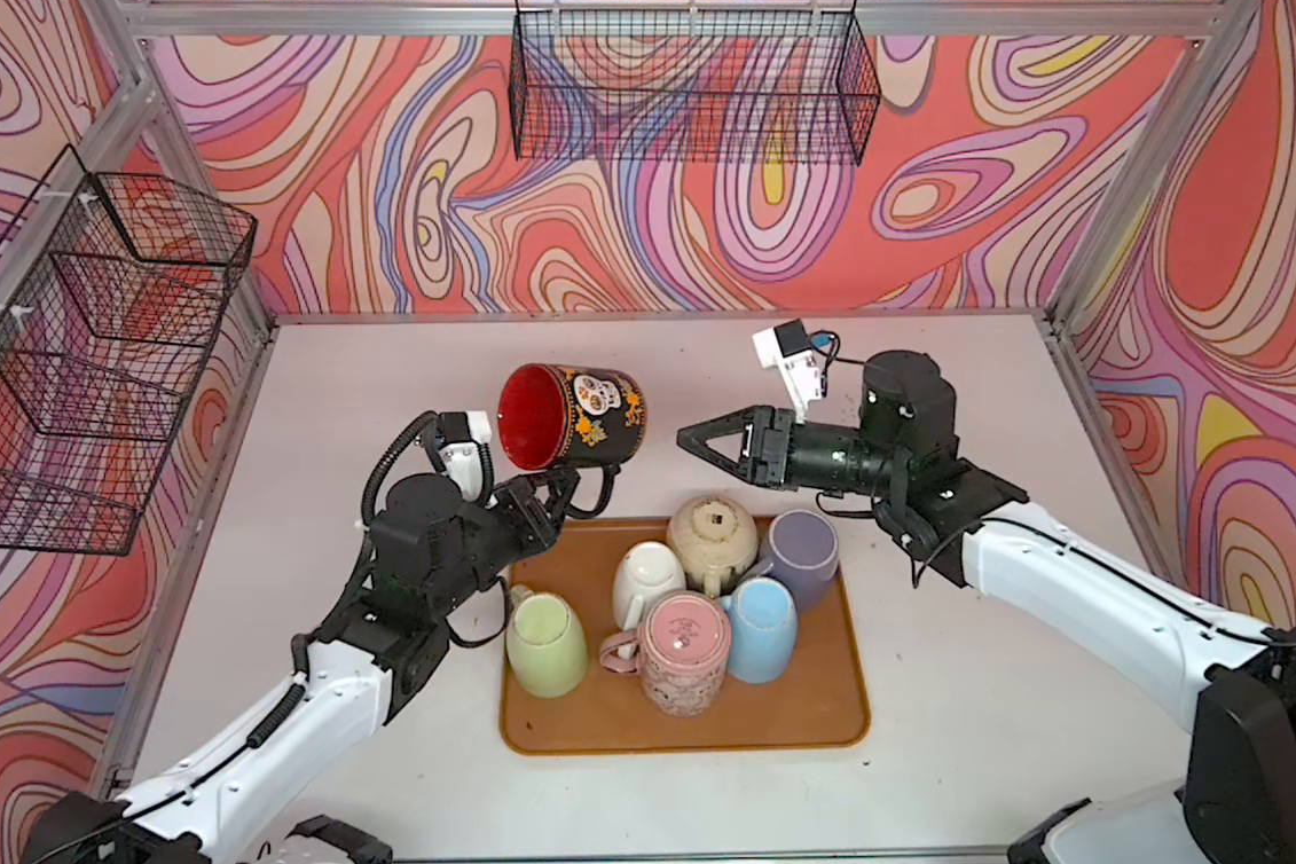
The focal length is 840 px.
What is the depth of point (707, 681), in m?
0.804
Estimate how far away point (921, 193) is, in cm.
112.2
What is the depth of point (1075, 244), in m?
1.188
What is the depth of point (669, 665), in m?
0.782
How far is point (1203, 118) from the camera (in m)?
0.977
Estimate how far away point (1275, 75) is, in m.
0.857
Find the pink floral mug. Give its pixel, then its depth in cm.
(681, 641), 79.8 cm
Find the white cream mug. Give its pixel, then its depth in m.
(641, 574), 0.853 m
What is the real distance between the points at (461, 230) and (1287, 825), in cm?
102.4
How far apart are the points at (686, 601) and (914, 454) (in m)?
0.290
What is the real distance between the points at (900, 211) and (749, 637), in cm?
63.7
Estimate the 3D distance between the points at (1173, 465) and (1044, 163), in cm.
41.2
